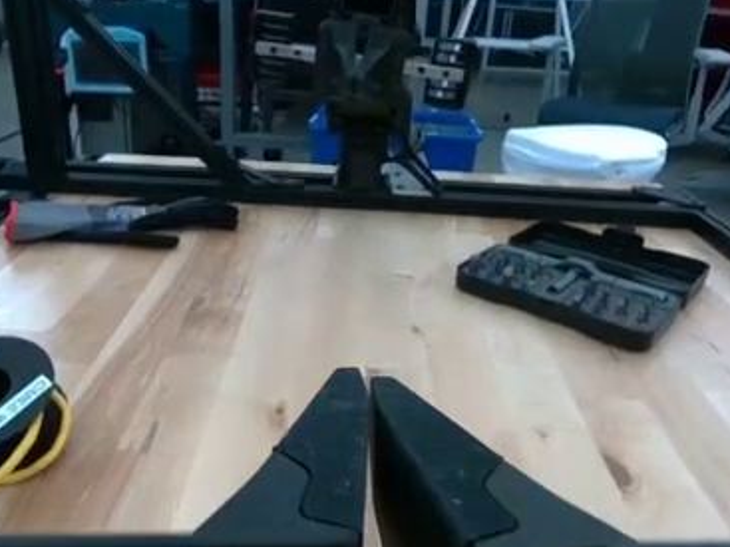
Operator: Find the depth of the spot at pixel (536, 40).
a. 479.3 centimetres b. 276.6 centimetres
Robot: a. 479.3 centimetres
Operator: Report the depth value at the spot at pixel (289, 150).
a. 300.5 centimetres b. 176.1 centimetres
Robot: a. 300.5 centimetres
Operator: How far does the spot at pixel (522, 88) lie from the point of view of this shot?
a. 500.9 centimetres b. 926.4 centimetres
Robot: a. 500.9 centimetres
Operator: In this picture, how far from the camera is the spot at pixel (325, 64)?
a. 52.5 centimetres b. 76.6 centimetres c. 35.9 centimetres
Robot: a. 52.5 centimetres
